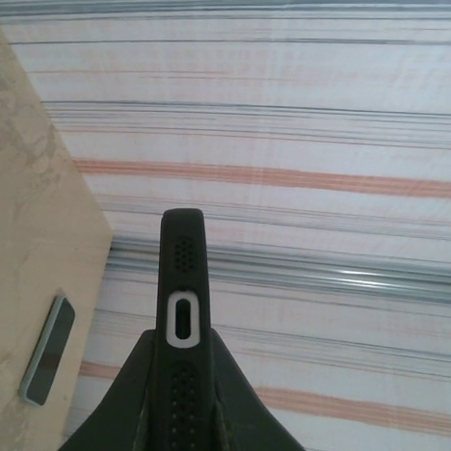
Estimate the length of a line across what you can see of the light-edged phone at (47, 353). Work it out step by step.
Actual span ≈ 14.8 cm
Endpoints: (29, 402), (67, 300)
Span in pixels = √((67 − 29)² + (402 − 300)²) = 109 px
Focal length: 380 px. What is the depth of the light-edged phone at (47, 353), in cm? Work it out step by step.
Distance from the camera = focal length × actual span / span in pixels = 380 × 14.8 / 109 = 51.6 cm
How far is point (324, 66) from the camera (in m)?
0.378
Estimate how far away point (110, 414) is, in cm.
6.1
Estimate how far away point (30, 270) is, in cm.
49.4
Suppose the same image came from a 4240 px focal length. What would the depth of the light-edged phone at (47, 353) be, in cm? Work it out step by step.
Distance from the camera = focal length × actual span / span in pixels = 4240 × 14.8 / 109 = 575.7 cm
